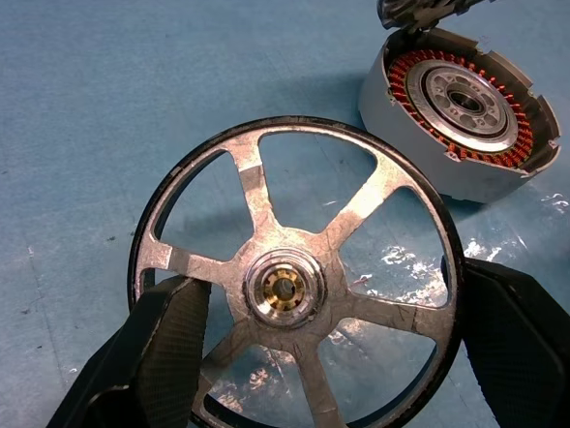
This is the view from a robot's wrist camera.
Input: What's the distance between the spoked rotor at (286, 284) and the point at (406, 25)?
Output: Approximately 15.3 cm.
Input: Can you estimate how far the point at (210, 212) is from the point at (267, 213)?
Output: Approximately 6.1 cm.
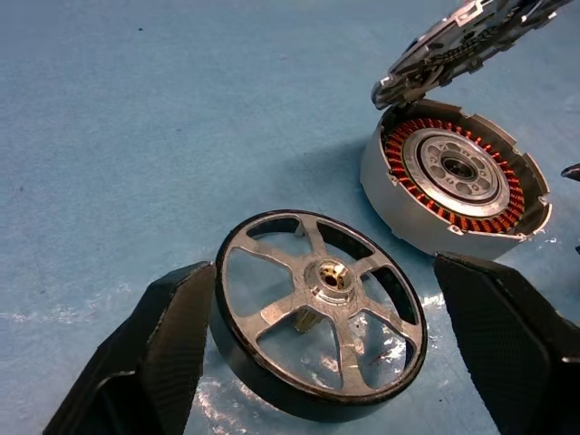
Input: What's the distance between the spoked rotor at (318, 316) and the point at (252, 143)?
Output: Approximately 10.8 cm.
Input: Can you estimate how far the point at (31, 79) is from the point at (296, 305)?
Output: Approximately 18.6 cm.
